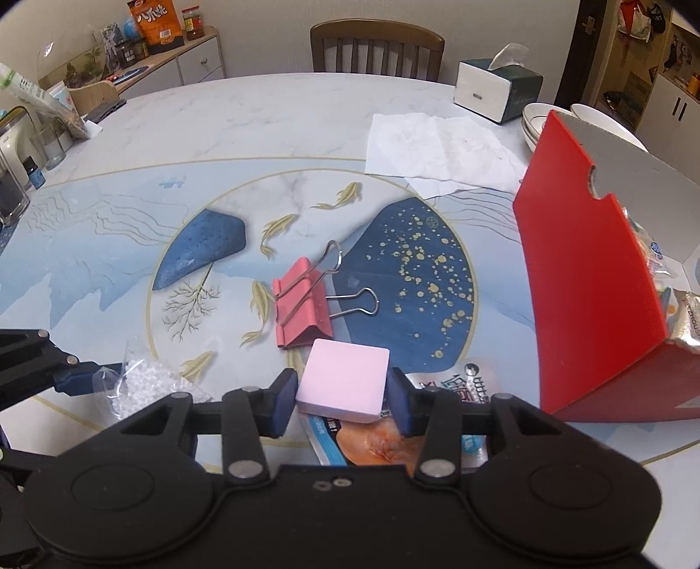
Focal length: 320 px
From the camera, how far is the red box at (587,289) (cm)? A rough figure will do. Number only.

14

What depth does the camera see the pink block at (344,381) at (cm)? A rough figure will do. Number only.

14

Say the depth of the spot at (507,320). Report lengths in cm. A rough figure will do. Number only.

21

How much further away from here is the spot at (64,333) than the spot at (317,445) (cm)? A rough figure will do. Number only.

5

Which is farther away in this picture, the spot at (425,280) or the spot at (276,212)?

spot at (276,212)

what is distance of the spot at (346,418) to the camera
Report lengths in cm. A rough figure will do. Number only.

14

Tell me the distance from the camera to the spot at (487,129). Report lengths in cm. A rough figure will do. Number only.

37

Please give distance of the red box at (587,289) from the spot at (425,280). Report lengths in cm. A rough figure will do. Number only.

11

